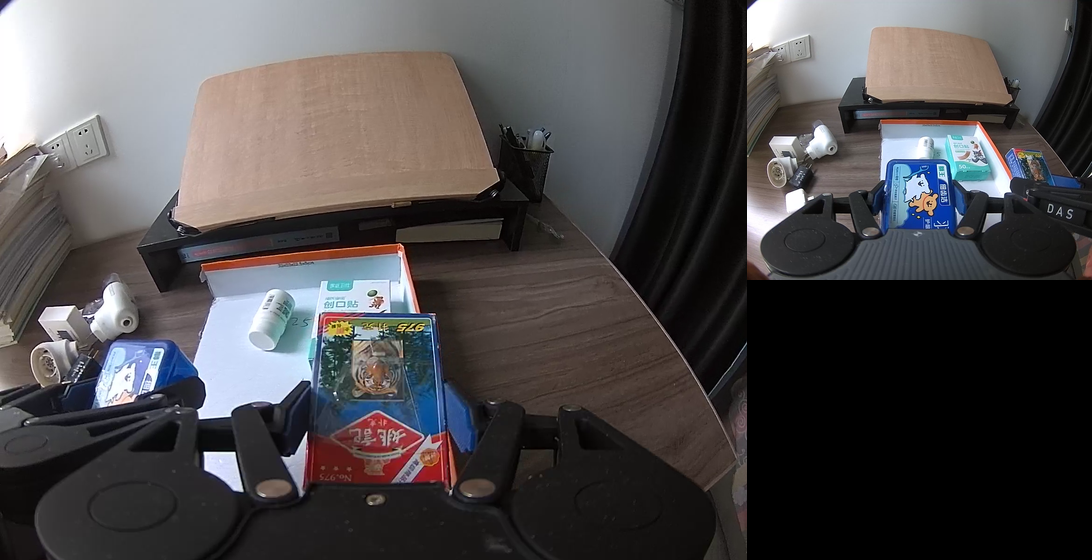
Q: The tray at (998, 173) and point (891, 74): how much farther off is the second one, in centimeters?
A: About 6.0 cm further away.
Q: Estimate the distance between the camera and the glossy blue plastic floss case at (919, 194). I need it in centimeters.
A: I'd say 11.9 cm.
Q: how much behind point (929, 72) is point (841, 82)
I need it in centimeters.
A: Looks like 10.8 cm.
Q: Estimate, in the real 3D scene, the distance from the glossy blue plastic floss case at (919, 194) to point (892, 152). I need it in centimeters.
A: The distance is about 21.5 cm.
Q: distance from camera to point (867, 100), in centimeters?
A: Depth: 32.7 cm.
